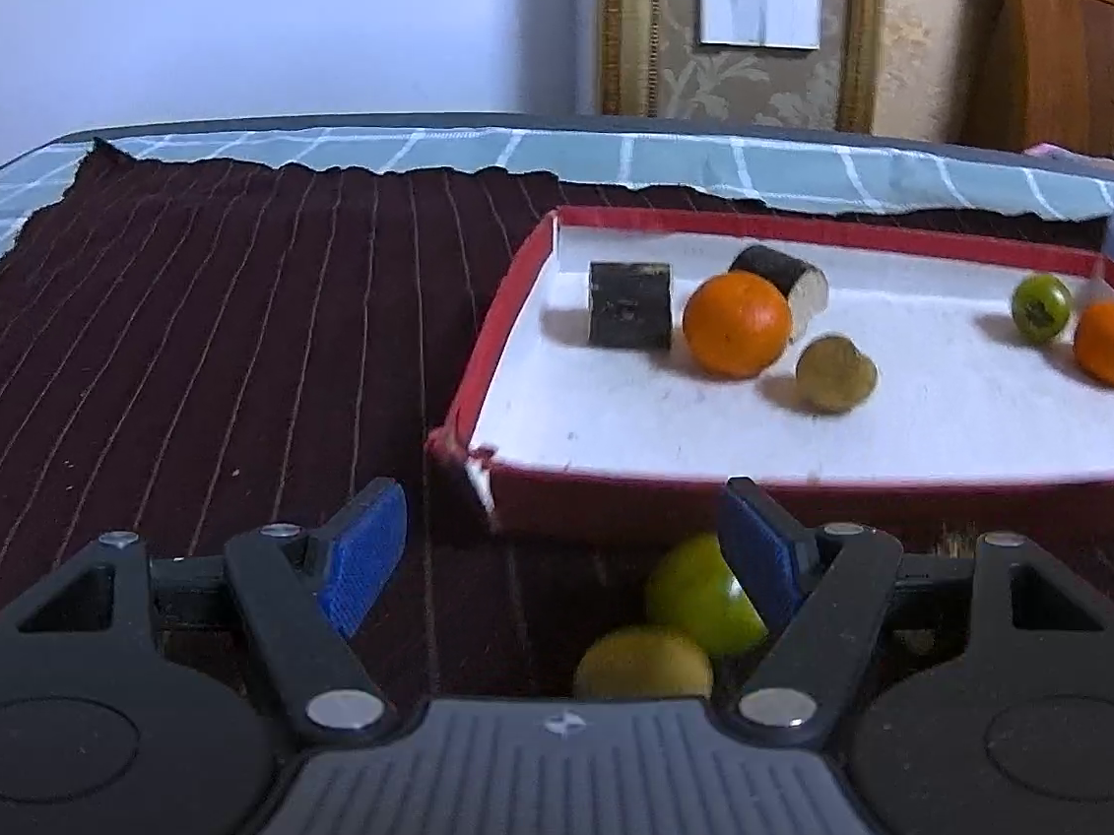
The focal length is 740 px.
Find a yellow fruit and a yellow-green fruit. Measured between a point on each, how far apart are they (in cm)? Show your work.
Yellow fruit: pixel (642, 664), depth ~ 15.0 cm
Yellow-green fruit: pixel (834, 370), depth ~ 25.9 cm
Gap in the image plane ~ 10.0 cm
Depth gap = 25.9 - 15.0 = 10.9 cm
Total distance = sqrt(gap in the image plane**2 + depth gap**2) = sqrt(10.0**2 + 10.9**2) = 14.8 cm
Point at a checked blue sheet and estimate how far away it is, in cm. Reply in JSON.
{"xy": [471, 147], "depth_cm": 58.0}
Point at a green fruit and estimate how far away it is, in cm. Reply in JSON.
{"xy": [703, 595], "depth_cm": 16.5}
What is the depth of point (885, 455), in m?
0.243
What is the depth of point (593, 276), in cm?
29.7
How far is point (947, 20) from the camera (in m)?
0.990
